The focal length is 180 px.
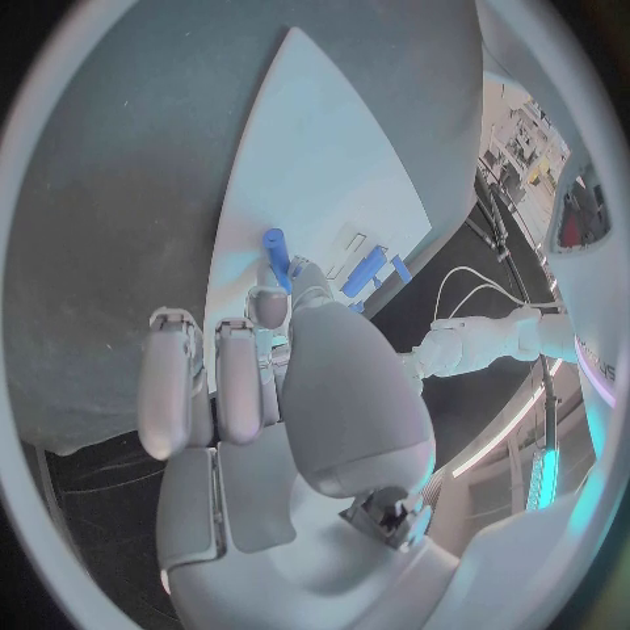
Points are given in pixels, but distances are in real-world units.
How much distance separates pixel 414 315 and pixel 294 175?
0.824 meters

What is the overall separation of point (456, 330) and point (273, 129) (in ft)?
1.513

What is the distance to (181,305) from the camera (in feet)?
0.380

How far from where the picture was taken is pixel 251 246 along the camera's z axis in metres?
0.114

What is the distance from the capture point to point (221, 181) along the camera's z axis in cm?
7.5

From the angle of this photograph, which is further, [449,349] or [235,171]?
[449,349]

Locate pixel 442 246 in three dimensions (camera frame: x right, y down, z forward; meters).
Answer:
(0.548, -0.222, 0.578)

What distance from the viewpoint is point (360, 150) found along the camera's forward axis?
9.6 centimetres

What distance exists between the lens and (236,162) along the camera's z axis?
7.0 cm

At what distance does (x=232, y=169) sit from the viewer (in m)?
0.073

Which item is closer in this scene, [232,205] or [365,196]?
[232,205]

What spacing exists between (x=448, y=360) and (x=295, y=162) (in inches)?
16.59

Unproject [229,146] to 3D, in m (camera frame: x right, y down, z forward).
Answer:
(-0.037, -0.063, 0.064)

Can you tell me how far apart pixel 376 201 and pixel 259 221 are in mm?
110

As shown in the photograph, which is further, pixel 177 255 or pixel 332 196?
pixel 332 196

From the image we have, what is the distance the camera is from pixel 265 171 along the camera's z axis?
3.17 inches

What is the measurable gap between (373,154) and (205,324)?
0.181 m

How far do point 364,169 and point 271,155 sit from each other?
0.074 m

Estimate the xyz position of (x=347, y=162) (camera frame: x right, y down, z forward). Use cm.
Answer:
(2.6, -8.1, 10.0)

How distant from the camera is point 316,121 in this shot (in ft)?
0.234

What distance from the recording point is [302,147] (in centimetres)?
8.0

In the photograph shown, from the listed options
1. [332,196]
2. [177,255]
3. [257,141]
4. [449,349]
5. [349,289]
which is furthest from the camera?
[449,349]

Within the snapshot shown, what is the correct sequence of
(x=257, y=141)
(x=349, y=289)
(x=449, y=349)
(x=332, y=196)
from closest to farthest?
(x=257, y=141) → (x=332, y=196) → (x=349, y=289) → (x=449, y=349)
